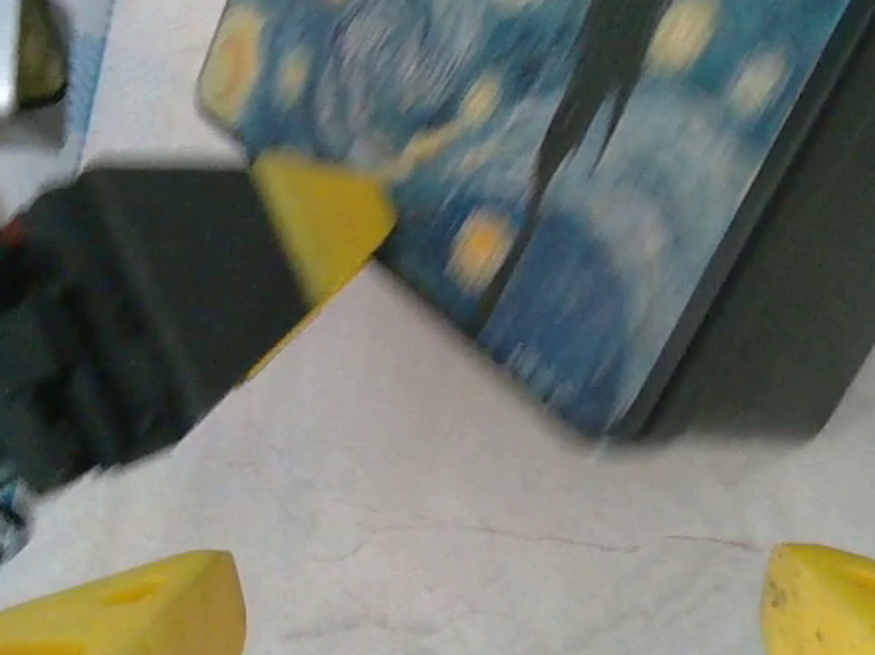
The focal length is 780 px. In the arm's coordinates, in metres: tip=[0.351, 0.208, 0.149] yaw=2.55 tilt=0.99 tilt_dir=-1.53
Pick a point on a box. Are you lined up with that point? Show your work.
Box: pixel (655, 54)
Going straight down, the gripper lands at: (873, 545)
Gap right in the image ≈ 0.002 m
Gap up in the image ≈ 0.094 m
Image right, in the arm's axes = (cos(yaw), sin(yaw)) = (cos(2.55), sin(2.55)) = (-0.830, 0.558)
Image up, in the arm's axes = (-sin(yaw), cos(yaw)) = (-0.558, -0.830)
Move = gap right · image right + gap up · image up = 0.002 · (-0.830, 0.558) + 0.094 · (-0.558, -0.830) = (-0.054, -0.077) m
New position = tip + move = (0.351, 0.208) + (-0.054, -0.077) = (0.297, 0.131) m
Distance to move = √((-0.054)² + (-0.077)²) = 0.094 m
Lined up (within 0.02 m)? 0.094 ≥ 0.02, so no
